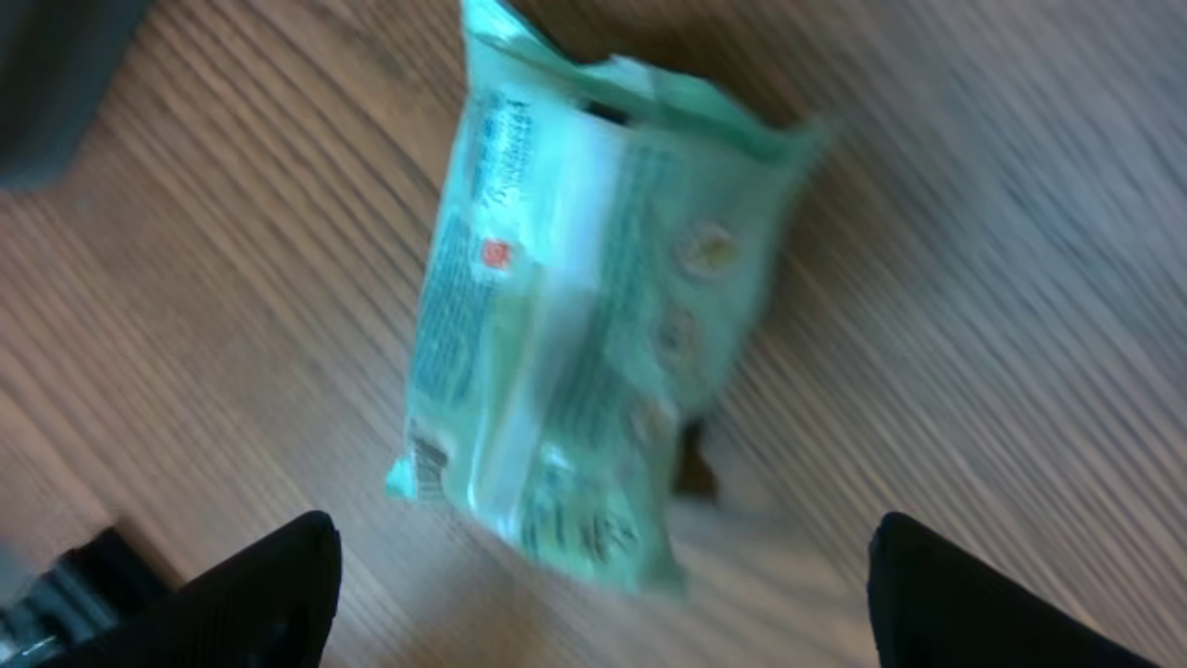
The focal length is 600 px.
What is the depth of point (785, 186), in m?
0.103
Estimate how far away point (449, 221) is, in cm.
13.4
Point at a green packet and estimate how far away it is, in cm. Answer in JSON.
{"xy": [624, 184], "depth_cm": 10.7}
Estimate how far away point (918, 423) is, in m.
0.137
